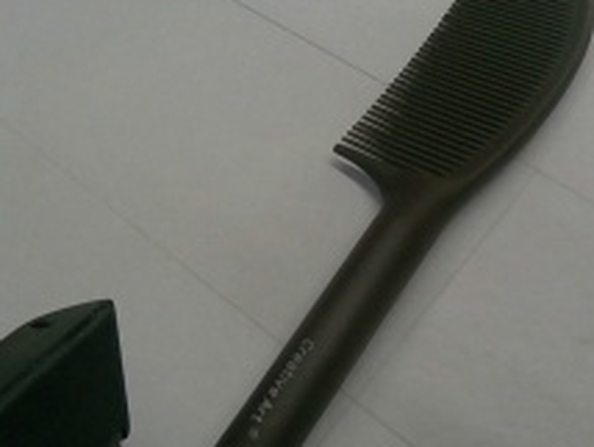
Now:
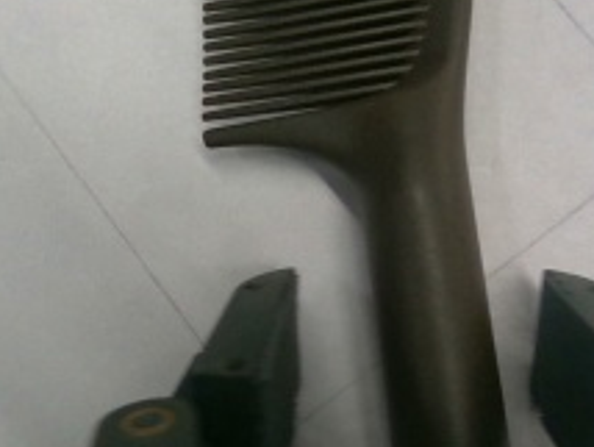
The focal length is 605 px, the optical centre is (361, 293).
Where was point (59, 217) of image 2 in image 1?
[194, 306]
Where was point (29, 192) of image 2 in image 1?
[173, 296]
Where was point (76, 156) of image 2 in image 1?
[197, 270]
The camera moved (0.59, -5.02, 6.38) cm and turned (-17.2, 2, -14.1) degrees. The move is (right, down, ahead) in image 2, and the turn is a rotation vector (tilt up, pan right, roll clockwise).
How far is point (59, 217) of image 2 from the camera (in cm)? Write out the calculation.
In image 1: (194, 306)
Lens distortion: small
Corrected for the turn = (194, 306) rotated by (17.2, -2, 14.1) degrees = (187, 73)
Disparity in y = 73 - 217 = -144 px
Pixels from centre = 73 - 293 = -220 px
Depth = (focal length * move down - pixels from centre * move ahead) / disparity = (605 * (-5.02) - (-220) * 6.38) / (-144) = (-3037.1 - (-1403.6)) / (-144) = -1633.5 / (-144) = 11.3 cm
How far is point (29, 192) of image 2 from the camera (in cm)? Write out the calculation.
In image 1: (173, 296)
Lens distortion: small
Corrected for the turn = (173, 296) rotated by (17.2, -2, 14.1) degrees = (167, 57)
Disparity in x = 167 - 29 = 138 px
Pixels from centre = 167 - 361 = -194 px
Depth = (focal length * move right - pixels from centre * move ahead) / disparity = (605 * 0.59 - (-194) * 6.38) / 138 = (356.95 - (-1237.72)) / 138 = 1594.67 / 138 = 11.6 cm
